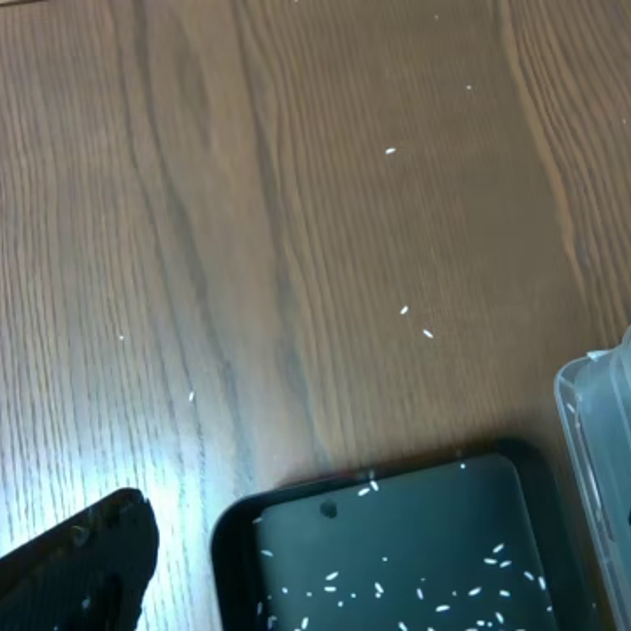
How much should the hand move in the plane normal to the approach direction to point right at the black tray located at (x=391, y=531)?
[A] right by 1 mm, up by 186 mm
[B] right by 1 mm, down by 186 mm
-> B
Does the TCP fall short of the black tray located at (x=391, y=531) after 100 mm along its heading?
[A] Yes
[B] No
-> A
